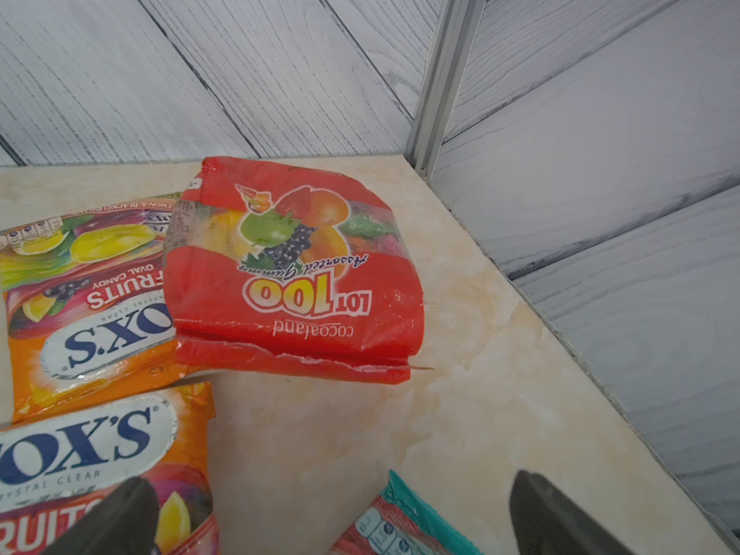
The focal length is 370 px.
Toward the teal bag @ (404, 537), the red bag @ (293, 284) must move in the image in this vertical direction: down.
In image coordinates, the teal bag @ (404, 537) lies on the following side of the gripper: right.
In the image, the sideways direction away from the red bag @ (293, 284) for the gripper is right.
